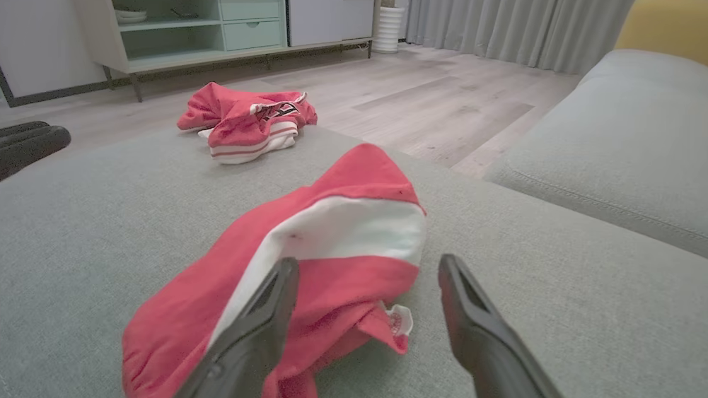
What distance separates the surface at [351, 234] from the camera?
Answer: 19.0 centimetres
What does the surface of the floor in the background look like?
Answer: It has a pale wood-plank look with visible grain.
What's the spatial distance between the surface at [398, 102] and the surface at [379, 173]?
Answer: 194.4 centimetres
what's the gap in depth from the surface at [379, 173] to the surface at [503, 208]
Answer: 15.5 centimetres
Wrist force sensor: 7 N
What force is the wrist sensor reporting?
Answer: 7 N
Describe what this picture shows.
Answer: Two dark gripper fingers reach toward a crumpled red and white garment on a grey fabric surface, with another red and white garment behind it and a low cabinet and curtains in the background of a room.
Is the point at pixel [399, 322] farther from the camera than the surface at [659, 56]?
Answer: no
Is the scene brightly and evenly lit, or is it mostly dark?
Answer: It is brightly and fairly evenly lit.
